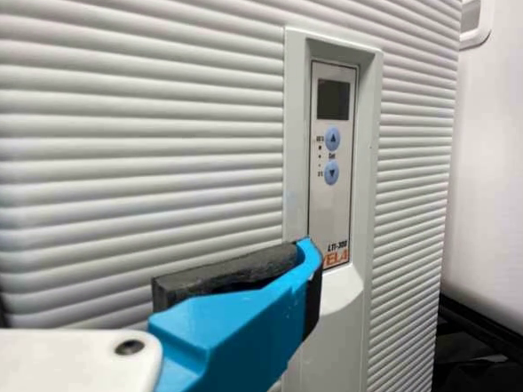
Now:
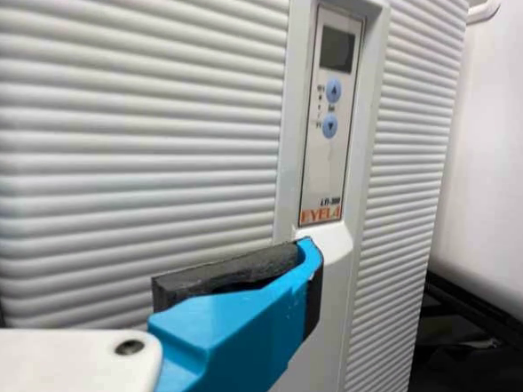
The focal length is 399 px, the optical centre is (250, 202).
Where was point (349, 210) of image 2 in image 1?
[356, 251]
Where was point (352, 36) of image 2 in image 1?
[347, 83]
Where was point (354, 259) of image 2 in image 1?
[365, 298]
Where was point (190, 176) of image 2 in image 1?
[197, 244]
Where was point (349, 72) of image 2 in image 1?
[346, 118]
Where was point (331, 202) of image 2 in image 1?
[338, 246]
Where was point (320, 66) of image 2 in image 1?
[318, 117]
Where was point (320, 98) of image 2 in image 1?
[319, 148]
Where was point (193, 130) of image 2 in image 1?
[197, 199]
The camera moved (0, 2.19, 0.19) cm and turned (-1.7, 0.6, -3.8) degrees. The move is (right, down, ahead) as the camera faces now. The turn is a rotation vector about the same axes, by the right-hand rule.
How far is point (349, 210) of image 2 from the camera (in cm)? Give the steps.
In image 1: (356, 251)
Lens distortion: small
Without the rotation = (356, 251) rotated by (1.7, -0.6, 3.8) degrees = (348, 246)
Disparity in y = 246 - 210 = 36 px
Pixels from centre = 246 - 202 = 44 px
Depth = (focal length * move down - pixels from centre * move ahead) / disparity = (399 * 2.19 - 44 * 0.19) / 36 = (873.81 - 8.36) / 36 = 865.45 / 36 = 24.0 cm
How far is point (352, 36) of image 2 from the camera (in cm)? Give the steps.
In image 1: (347, 83)
Lens distortion: small
Without the rotation = (347, 83) rotated by (1.7, -0.6, 3.8) degrees = (352, 77)
Disparity in y = 77 - 36 = 41 px
Pixels from centre = 77 - 202 = -125 px
Depth = (focal length * move down - pixels from centre * move ahead) / disparity = (399 * 2.19 - (-125) * 0.19) / 41 = (873.81 - (-23.75)) / 41 = 897.56 / 41 = 21.9 cm
